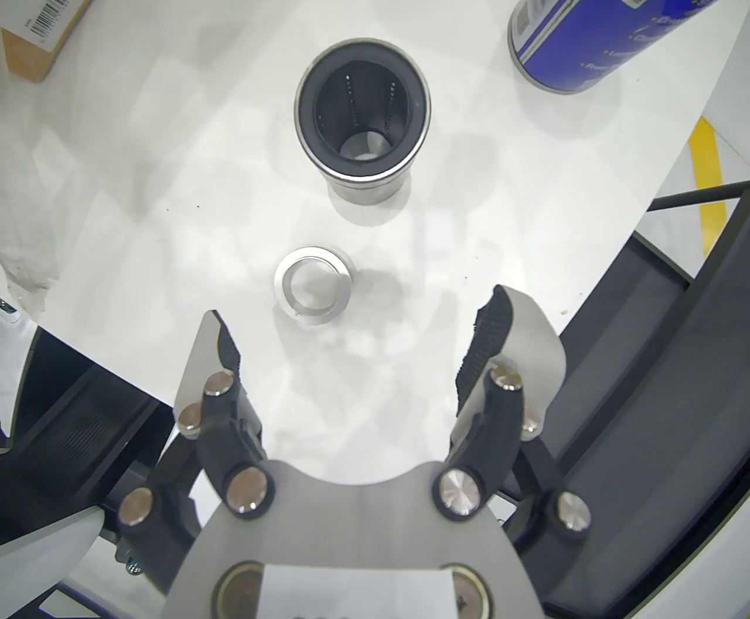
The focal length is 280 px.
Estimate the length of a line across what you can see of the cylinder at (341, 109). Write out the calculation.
Actual size ≈ 5.1 cm
Edge pixels: (297, 89), (420, 146)
Size in the image = √((420 − 297)² + (146 − 89)²) = 136 px
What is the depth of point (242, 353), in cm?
20.0
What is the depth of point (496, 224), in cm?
17.1
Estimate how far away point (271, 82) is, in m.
0.16
